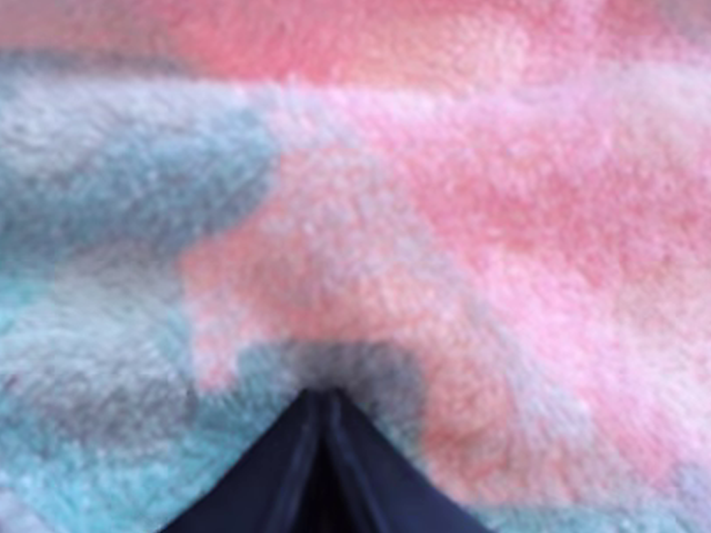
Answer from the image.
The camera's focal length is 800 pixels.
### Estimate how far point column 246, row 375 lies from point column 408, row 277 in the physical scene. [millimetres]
31

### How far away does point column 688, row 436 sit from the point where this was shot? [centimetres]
14.5

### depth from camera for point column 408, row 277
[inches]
5.2

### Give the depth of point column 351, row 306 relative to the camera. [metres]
0.130

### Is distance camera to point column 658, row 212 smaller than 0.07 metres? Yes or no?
no

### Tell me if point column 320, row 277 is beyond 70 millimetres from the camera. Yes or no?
yes

